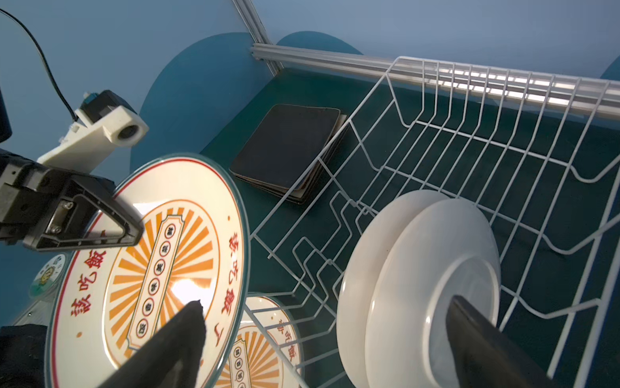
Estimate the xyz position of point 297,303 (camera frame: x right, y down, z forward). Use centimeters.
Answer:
(-1.9, 15.1, 42.7)

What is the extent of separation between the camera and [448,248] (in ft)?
0.77

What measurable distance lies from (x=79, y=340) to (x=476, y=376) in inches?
11.80

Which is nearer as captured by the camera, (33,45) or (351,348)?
(351,348)

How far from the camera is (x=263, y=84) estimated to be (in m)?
0.88

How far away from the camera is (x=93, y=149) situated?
0.829ft

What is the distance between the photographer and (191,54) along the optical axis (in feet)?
2.31

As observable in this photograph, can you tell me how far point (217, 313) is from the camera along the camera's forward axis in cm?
19.4

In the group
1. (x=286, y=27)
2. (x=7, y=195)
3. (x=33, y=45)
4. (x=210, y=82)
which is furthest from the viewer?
(x=210, y=82)

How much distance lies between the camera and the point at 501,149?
408 millimetres

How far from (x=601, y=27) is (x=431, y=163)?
260 mm

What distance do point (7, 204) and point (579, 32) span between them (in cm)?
63.1

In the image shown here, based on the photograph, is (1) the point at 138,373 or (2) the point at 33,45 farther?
(2) the point at 33,45

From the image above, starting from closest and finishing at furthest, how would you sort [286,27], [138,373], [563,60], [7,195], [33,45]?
[138,373] → [7,195] → [563,60] → [33,45] → [286,27]

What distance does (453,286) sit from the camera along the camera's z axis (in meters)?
0.23

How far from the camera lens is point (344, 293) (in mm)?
235

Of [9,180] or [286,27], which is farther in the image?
[286,27]

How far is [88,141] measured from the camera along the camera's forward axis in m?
0.25

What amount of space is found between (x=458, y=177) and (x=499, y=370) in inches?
15.58

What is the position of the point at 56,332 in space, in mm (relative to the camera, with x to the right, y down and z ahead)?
(-215, 107, 251)

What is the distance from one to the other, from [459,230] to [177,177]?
0.26 metres

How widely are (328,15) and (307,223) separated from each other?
1.450 feet

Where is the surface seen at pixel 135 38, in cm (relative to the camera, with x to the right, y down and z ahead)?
(-41.7, -34.8, 60.9)
